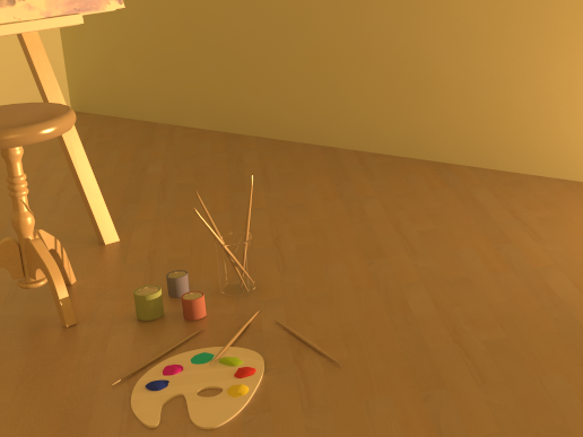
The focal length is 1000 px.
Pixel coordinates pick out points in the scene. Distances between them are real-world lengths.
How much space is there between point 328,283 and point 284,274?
0.16m

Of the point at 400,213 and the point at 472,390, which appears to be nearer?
the point at 472,390

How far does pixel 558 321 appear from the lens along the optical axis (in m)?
2.49

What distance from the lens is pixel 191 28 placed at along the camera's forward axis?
455 cm

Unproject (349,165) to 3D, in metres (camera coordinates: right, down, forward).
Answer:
(0.23, -0.21, 3.93)

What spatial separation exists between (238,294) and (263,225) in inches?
22.8

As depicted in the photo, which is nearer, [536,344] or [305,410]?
[305,410]

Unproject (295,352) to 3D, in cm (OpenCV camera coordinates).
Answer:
(1, 32, 247)

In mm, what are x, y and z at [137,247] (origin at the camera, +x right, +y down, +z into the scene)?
(-489, 91, 3263)

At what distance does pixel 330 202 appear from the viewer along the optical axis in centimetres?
352

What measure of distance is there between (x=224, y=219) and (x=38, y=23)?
888 millimetres

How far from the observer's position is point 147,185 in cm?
391

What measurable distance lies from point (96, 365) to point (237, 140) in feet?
6.79

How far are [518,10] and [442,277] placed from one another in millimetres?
1158

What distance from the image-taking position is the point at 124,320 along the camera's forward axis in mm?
2745

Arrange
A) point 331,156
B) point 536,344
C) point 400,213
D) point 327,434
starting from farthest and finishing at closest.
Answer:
point 331,156 > point 400,213 > point 536,344 > point 327,434

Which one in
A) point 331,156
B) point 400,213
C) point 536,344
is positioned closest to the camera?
point 536,344

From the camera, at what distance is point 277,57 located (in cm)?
426

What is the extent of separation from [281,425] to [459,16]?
197 cm

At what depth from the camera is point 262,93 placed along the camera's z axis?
4.38 m

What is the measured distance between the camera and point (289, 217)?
11.2 ft

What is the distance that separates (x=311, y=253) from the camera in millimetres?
3078

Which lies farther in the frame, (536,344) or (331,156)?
(331,156)
